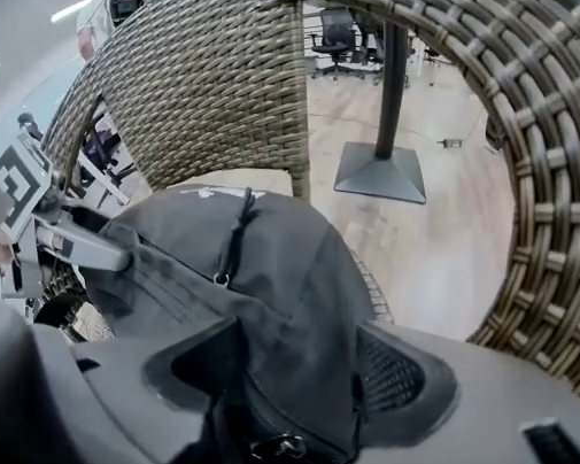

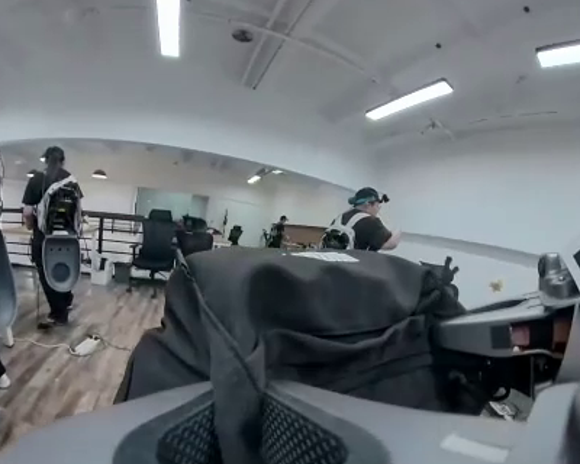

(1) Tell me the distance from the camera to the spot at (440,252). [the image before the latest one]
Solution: 20.3 inches
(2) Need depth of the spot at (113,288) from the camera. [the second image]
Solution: 92.4 inches
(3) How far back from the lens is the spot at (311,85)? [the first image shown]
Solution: 72.2 inches
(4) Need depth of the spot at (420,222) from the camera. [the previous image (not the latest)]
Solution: 23.3 inches
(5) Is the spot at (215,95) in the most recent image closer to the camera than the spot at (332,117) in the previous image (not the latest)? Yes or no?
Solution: No
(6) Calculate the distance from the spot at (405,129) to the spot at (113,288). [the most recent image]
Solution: 214.9 inches
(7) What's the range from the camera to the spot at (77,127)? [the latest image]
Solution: 91.0 inches
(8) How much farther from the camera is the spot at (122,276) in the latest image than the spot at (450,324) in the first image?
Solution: 87.7 inches
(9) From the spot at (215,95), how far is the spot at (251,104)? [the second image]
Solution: 24.2 inches
